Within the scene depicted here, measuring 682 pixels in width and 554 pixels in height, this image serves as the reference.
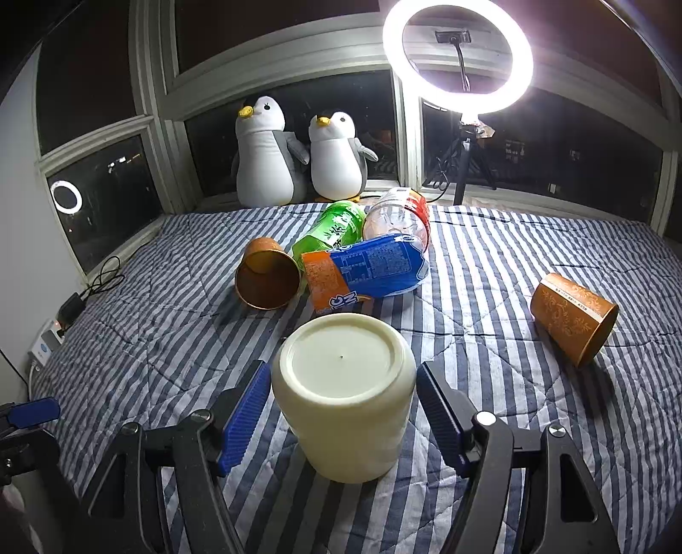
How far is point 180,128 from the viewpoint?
0.60 meters

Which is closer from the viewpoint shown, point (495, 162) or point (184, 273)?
point (184, 273)

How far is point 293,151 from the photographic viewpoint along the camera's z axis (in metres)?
0.52

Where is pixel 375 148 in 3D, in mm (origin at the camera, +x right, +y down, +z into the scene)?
(83, -357, 573)

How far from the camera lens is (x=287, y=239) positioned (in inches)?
16.89

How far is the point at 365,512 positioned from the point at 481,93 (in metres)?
0.59

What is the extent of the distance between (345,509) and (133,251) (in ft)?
2.63

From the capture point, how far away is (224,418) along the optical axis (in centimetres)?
7.5

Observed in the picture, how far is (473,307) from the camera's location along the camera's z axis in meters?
0.26

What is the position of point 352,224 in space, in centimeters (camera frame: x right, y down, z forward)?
(1.4, -9.1, 33.5)

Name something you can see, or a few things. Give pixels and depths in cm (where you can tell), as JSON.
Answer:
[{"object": "cream cup", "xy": [342, 396], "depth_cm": 10.2}, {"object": "green bottle", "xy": [330, 235], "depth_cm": 30.2}, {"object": "striped quilt", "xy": [512, 384], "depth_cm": 18.2}, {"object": "clear bottle", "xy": [398, 219]}, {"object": "patterned brown cup", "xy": [573, 317]}, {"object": "ring light", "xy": [458, 55]}]

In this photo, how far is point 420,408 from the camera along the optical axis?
0.18 m

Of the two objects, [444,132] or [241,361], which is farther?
[444,132]

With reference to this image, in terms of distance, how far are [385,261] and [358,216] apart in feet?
0.41

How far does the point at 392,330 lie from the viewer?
0.417 ft

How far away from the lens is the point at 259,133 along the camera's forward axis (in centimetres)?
47.9

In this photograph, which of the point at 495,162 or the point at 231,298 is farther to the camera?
the point at 495,162

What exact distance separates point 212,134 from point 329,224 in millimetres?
633
